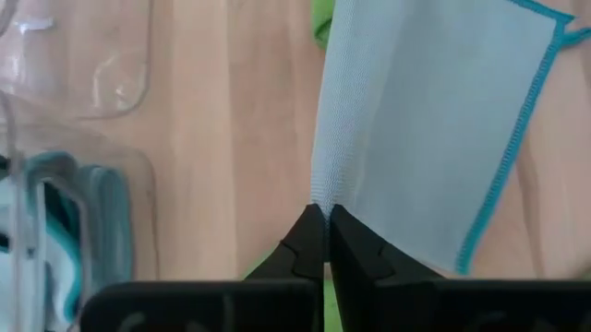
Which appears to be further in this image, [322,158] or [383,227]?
[383,227]

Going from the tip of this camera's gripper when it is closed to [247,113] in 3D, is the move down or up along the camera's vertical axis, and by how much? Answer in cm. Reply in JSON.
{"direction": "up", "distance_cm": 5.9}

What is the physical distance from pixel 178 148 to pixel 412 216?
17.1cm

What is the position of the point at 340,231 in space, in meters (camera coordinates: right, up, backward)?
(0.012, -0.017, -0.083)

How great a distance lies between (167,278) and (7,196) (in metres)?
0.104

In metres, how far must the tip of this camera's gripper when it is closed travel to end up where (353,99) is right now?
0.046

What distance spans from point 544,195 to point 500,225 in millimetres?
32

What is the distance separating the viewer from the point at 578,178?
0.595ft

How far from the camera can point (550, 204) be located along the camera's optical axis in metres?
0.182

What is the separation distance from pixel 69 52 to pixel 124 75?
57mm

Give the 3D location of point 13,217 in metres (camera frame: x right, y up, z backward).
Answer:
(-0.143, -0.024, -0.149)

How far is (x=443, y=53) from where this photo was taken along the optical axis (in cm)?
19.6

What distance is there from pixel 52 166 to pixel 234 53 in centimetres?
13.7

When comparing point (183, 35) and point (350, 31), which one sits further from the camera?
point (183, 35)

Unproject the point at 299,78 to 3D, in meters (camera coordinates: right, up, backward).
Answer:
(0.001, 0.065, -0.215)

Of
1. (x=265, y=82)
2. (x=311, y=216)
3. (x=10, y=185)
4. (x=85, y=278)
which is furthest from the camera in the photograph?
(x=265, y=82)

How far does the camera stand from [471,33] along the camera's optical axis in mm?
196

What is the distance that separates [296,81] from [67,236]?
17.1 cm

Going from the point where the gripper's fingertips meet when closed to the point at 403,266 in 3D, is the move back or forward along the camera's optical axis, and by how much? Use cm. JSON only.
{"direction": "back", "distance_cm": 4.7}

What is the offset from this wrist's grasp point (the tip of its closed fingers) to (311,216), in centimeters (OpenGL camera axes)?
(-0.6, 0.4, 1.6)

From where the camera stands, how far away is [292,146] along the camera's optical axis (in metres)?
0.210

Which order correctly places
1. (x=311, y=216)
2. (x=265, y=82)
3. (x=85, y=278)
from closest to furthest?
(x=311, y=216) < (x=85, y=278) < (x=265, y=82)

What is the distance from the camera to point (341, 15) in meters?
0.113

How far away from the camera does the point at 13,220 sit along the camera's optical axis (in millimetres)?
149

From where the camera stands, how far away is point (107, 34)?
24.2 centimetres

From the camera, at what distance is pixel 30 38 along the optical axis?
25.3 centimetres
